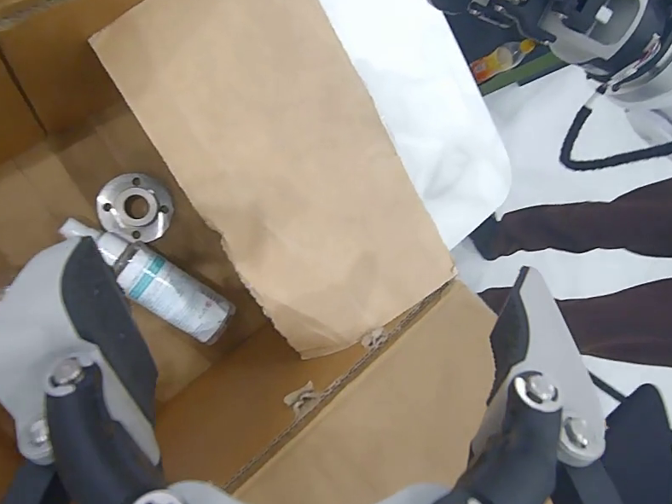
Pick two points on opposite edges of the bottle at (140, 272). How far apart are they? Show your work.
Actual size ≈ 14.2 cm
Endpoints: (65, 223), (223, 328)
Size in the image = √((223 − 65)² + (328 − 223)²) = 190 px
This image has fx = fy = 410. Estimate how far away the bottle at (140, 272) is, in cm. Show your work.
Distance = focal length × actual size ÷ size in the image = 410 × 14.2 ÷ 190 = 30.6 cm
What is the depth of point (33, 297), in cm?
8.7
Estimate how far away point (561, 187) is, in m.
1.455
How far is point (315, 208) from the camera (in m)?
0.232
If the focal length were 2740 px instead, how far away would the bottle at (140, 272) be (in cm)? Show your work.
Distance = focal length × actual size ÷ size in the image = 2740 × 14.2 ÷ 190 = 204.8 cm
